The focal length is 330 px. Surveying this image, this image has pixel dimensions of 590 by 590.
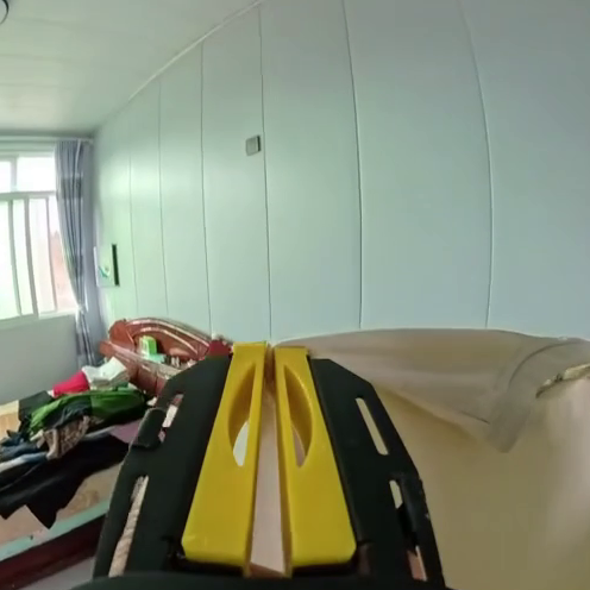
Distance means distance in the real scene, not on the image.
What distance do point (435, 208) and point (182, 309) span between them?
2277 mm

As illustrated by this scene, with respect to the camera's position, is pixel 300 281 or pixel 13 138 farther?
pixel 13 138

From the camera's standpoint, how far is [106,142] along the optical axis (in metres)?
3.589

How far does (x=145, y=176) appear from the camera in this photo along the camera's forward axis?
3.121 meters

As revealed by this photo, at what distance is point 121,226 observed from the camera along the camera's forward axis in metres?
3.492

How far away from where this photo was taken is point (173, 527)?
5.5cm

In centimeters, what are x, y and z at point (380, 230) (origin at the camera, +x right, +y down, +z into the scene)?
(46.3, -35.9, 180.7)

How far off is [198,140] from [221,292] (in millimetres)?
1295

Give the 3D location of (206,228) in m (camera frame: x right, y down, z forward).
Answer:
(-0.706, -0.546, 2.646)

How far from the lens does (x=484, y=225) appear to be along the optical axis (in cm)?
148.4

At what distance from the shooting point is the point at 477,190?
58.55 inches

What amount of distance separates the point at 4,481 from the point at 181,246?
231.5 centimetres

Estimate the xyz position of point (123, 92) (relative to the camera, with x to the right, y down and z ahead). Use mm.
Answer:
(-1795, -2295, 3055)

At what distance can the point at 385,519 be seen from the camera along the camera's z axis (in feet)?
0.200

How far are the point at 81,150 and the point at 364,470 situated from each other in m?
5.009

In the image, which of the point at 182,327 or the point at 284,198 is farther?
the point at 182,327

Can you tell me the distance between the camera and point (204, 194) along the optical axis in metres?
2.626

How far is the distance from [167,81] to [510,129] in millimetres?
2947

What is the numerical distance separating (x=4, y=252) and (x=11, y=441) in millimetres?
2496

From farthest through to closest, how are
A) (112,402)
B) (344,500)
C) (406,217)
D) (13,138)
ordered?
(13,138), (112,402), (406,217), (344,500)

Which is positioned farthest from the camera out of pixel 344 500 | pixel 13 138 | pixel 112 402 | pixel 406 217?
pixel 13 138

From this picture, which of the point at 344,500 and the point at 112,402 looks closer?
the point at 344,500

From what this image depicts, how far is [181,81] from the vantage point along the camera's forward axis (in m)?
2.672
